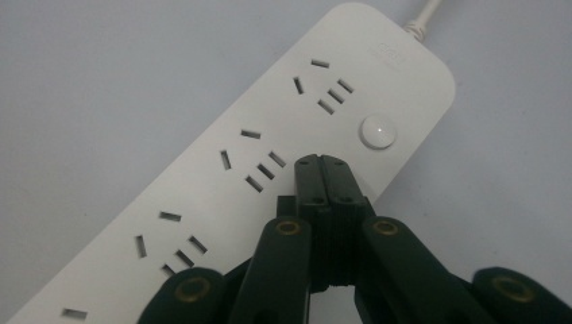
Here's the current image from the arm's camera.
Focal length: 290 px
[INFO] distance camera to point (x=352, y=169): 11.4 centimeters
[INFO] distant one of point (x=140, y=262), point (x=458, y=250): point (x=458, y=250)
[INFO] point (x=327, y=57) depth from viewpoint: 12.4 centimeters
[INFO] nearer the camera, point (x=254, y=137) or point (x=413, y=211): point (x=254, y=137)
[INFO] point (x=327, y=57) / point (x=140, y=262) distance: 10.6 centimeters
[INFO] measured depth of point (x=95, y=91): 14.6 centimeters
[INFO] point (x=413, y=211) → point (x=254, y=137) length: 8.7 centimeters
